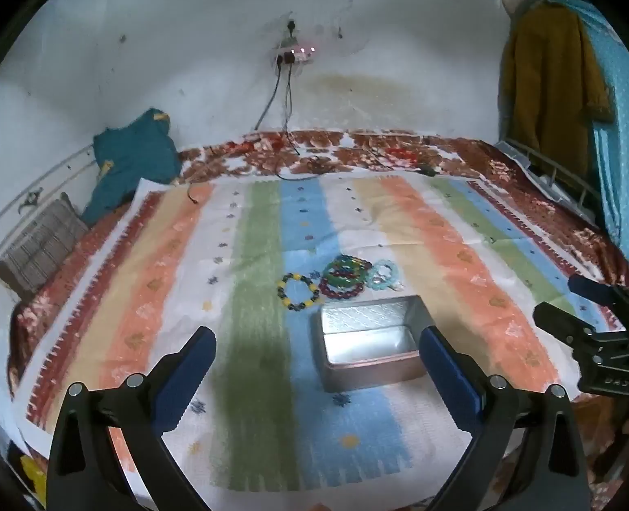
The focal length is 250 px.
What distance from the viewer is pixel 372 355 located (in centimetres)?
31.8

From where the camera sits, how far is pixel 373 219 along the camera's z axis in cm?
59.9

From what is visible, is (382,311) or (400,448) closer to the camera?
(400,448)

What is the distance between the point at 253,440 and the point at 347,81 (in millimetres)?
1220

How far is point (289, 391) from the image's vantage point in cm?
27.8

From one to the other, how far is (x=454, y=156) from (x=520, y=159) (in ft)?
1.452

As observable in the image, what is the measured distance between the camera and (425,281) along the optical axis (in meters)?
0.434

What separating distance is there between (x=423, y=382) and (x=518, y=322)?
0.247 m

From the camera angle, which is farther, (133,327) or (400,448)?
(133,327)

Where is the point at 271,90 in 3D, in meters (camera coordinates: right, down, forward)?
(-0.187, -0.721, 0.909)

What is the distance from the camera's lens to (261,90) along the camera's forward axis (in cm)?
90.6

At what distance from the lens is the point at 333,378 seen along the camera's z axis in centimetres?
25.3

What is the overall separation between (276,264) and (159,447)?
1.419 feet

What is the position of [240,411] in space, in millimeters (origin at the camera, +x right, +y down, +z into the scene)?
(-91, 189, 252)

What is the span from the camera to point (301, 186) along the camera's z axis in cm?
74.9

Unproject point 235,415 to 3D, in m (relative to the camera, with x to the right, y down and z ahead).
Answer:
(-0.096, 0.193, 0.247)

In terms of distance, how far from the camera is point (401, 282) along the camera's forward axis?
0.434 metres

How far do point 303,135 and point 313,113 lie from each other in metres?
0.118

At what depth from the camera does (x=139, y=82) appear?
0.751 m

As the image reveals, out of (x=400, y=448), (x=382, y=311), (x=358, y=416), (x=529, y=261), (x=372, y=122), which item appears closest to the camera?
(x=400, y=448)

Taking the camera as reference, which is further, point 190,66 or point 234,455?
point 190,66

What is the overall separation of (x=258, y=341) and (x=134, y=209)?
682mm

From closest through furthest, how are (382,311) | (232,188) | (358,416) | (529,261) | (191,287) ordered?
1. (358,416)
2. (382,311)
3. (191,287)
4. (529,261)
5. (232,188)
